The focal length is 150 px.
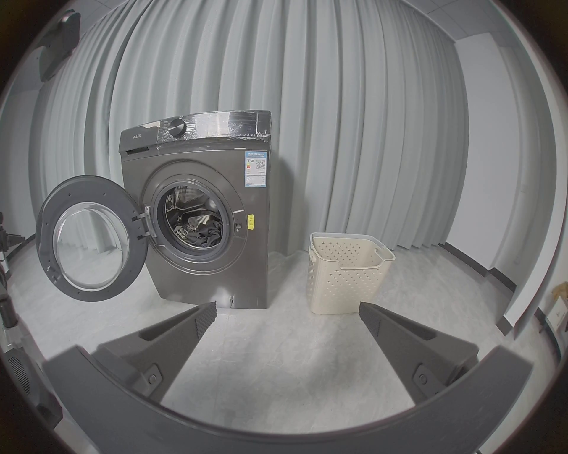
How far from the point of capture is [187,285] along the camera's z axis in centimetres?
62.4

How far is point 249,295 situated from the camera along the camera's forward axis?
66.5 cm

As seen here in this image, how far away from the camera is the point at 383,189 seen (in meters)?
1.07

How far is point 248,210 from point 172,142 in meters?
0.35

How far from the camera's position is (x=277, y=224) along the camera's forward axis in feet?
3.65

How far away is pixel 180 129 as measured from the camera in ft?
1.21

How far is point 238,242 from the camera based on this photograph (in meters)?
0.56

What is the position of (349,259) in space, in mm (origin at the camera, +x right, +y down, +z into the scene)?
(391, 198, 858)

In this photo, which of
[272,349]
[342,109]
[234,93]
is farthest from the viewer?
[342,109]

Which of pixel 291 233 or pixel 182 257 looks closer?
pixel 182 257

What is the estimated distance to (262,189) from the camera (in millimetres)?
488

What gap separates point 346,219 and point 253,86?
1.13m

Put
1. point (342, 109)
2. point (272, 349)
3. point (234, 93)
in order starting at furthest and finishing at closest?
point (342, 109)
point (234, 93)
point (272, 349)

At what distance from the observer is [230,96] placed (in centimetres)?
72.7

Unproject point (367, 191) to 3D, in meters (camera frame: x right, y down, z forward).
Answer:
(0.632, -0.268, 1.061)

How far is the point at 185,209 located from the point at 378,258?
109.5 centimetres

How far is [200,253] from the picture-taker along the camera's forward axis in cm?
61.1

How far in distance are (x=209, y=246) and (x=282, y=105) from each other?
3.038 feet

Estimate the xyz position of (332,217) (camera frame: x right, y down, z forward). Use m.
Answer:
(0.371, -0.064, 1.138)

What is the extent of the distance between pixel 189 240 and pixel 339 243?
2.534 feet

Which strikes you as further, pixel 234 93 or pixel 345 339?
pixel 234 93

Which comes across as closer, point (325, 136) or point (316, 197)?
point (325, 136)

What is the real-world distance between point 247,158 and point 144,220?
18.74 inches
